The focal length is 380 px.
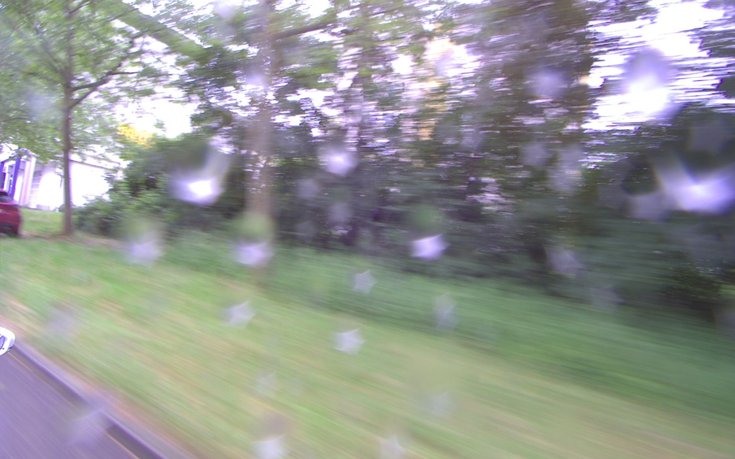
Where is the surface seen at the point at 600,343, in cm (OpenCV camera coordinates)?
(287, 124, 468)

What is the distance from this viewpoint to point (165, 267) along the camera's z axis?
8830mm

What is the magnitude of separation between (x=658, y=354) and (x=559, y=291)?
3987mm

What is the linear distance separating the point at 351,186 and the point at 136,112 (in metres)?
10.2

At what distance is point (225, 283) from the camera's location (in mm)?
7584

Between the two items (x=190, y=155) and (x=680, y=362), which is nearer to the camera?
(x=680, y=362)

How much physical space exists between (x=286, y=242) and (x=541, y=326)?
887 centimetres

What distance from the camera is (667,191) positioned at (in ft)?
28.5

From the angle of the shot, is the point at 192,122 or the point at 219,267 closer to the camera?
the point at 219,267

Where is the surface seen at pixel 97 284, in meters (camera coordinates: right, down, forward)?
(-4.44, 0.70, 6.17)

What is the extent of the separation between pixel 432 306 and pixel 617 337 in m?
2.40

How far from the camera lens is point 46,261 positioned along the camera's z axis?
723 centimetres

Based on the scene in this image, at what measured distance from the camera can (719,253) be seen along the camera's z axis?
6541 mm

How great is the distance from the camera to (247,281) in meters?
7.17

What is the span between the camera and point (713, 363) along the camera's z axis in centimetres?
517

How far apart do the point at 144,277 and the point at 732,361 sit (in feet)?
31.5

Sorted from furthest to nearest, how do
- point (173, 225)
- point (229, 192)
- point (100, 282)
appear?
point (229, 192) > point (173, 225) > point (100, 282)

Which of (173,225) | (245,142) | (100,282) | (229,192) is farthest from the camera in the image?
(229,192)

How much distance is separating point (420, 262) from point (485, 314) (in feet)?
11.7

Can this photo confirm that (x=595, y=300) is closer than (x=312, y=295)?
Yes

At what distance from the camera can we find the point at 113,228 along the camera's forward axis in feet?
54.1

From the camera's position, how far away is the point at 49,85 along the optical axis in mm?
13901

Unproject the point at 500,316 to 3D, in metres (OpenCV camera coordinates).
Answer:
(2.16, 1.21, 6.19)
